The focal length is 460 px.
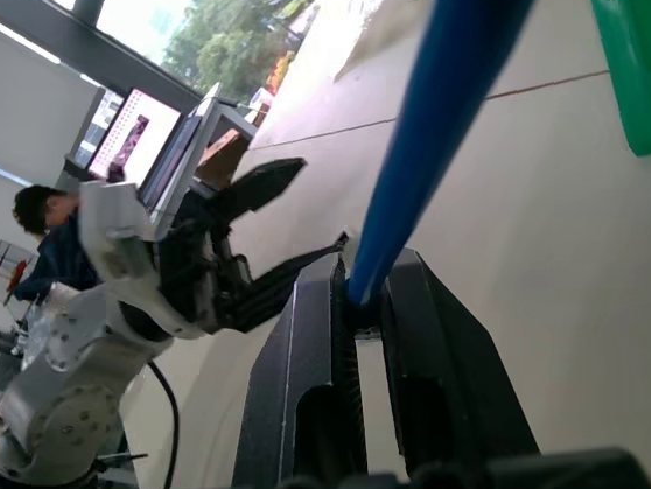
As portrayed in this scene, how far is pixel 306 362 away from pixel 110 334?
244 millimetres

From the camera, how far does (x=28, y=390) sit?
0.274 meters

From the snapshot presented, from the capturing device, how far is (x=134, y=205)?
0.228 m

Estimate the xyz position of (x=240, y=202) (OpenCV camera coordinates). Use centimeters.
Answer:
(-5.3, -2.6, 28.8)

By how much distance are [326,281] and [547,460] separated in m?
0.044

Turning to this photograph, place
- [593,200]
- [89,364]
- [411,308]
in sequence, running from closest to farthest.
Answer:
[411,308] → [593,200] → [89,364]

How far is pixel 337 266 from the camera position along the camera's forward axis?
0.294 feet

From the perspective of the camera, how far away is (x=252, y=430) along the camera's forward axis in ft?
0.209

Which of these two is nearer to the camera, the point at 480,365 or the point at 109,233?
the point at 480,365

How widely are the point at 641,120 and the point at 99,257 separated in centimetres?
23.6

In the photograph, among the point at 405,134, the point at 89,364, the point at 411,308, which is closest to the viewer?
the point at 405,134

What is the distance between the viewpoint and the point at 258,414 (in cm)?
6.4

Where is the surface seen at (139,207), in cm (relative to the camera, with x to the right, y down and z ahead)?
(-9.4, -1.9, 23.1)

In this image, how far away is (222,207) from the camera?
28.3 cm

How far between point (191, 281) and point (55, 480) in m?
0.174

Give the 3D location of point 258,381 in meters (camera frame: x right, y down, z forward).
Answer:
(-0.010, 0.020, 0.069)

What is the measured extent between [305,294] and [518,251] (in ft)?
0.532

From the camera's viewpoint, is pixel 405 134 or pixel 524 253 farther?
pixel 524 253

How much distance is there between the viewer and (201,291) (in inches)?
9.56

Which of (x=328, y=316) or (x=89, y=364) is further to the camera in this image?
(x=89, y=364)

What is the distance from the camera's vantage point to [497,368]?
6.6cm

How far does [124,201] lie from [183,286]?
0.171 ft

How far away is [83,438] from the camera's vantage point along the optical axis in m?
0.289
